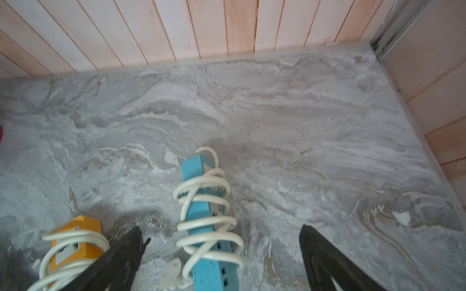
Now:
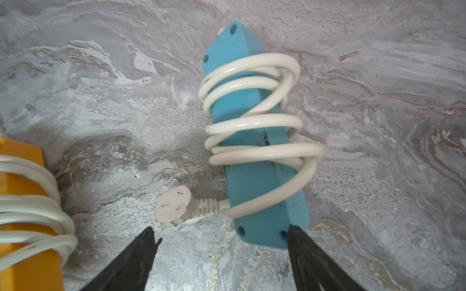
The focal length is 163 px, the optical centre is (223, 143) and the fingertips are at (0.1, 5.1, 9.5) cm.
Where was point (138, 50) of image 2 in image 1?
[168, 149]
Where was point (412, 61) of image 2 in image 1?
[350, 154]
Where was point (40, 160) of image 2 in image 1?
[100, 230]
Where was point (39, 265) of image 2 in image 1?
out of view
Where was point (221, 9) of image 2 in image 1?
[221, 121]
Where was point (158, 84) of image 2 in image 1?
[180, 173]
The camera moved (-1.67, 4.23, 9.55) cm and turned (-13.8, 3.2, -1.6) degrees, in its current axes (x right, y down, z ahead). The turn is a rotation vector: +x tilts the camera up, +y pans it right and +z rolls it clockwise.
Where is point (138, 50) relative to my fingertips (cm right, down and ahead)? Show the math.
Match in image 1: (168, 149)
Lens distortion: small, but non-square pixels can throw off triangulation
Depth ≈ 20.3 cm
Right of the camera ≈ -10.5 cm
Down from the camera ≈ -10.8 cm
From the fingertips = (right, down, depth) - fingertips = (-10.5, -10.8, 20.3) - (0.1, 5.1, 9.5) = (-10.6, -15.9, 10.8) cm
Between the fingers? no
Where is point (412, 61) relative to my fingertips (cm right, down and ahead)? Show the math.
Match in image 1: (350, 154)
Lens distortion: small
Corrected for the turn = (350, 154) rotated by (13.8, -3.2, 1.6) degrees = (337, 118)
Disparity in x = 337 - 412 = -75 px
Pixels from centre = 337 - 223 = 114 px
Depth = (focal length * move right - pixels from centre * move ahead) / disparity = (163 * (-1.67) - 114 * 9.55) / (-75) = (-272.21 - 1088.7) / (-75) = -1360.91 / (-75) = 18.1 cm
Right of the camera ≈ 21.1 cm
Down from the camera ≈ -8.5 cm
From the fingertips = (right, down, depth) - fingertips = (21.1, -8.5, 18.1) - (0.1, 5.1, 9.5) = (21.0, -13.6, 8.6) cm
Between the fingers? no
